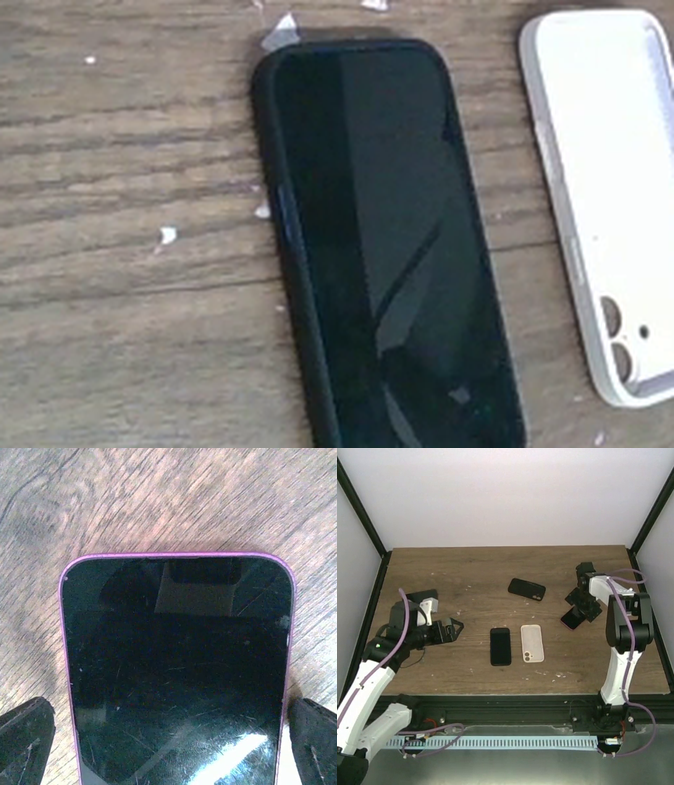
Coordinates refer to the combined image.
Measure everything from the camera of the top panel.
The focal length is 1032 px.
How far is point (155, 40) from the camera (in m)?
0.318
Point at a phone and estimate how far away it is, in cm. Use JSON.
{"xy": [386, 266], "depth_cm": 33.2}
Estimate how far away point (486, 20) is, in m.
0.395
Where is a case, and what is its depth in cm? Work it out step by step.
Location: (627, 202)
Edge pixels: (587, 13), (673, 396)
Apparent size = √((673 - 587)² + (396 - 13)²) = 393 px
Actual size ≈ 15.4 cm
Distance from the camera = focal length · actual size / apparent size = 1032 · 15.4 / 393 = 40.4 cm
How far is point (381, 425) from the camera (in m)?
0.317
